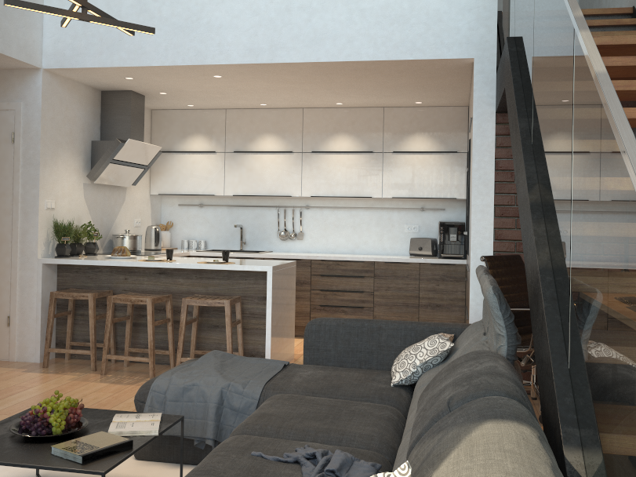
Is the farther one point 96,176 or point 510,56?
point 96,176

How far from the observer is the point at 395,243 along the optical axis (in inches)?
296

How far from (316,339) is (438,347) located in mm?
774

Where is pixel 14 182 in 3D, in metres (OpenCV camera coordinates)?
(-2.49, -0.46, 5.70)

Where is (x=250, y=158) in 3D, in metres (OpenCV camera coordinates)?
(-0.73, -0.86, 7.48)

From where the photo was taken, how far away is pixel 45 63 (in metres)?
5.64

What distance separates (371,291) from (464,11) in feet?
9.85

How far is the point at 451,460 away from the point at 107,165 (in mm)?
5496

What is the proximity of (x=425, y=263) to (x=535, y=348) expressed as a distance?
15.1ft

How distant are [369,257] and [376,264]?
100 millimetres

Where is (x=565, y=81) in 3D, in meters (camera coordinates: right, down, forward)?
(0.72, -0.46, 2.01)

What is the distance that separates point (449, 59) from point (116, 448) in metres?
3.64

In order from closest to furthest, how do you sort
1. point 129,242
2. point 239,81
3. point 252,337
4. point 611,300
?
point 611,300
point 252,337
point 239,81
point 129,242

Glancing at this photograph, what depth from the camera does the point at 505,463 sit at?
1297 millimetres

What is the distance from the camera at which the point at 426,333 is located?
12.4ft

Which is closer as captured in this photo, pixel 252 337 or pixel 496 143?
pixel 496 143

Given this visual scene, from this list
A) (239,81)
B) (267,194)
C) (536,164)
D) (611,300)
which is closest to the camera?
(611,300)

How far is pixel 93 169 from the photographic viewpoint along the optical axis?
20.6 feet

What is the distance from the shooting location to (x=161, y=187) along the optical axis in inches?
303

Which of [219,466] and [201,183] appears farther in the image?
[201,183]

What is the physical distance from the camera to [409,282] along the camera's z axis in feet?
22.7

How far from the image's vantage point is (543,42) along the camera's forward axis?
2542 millimetres

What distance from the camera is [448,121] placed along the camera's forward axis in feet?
23.2
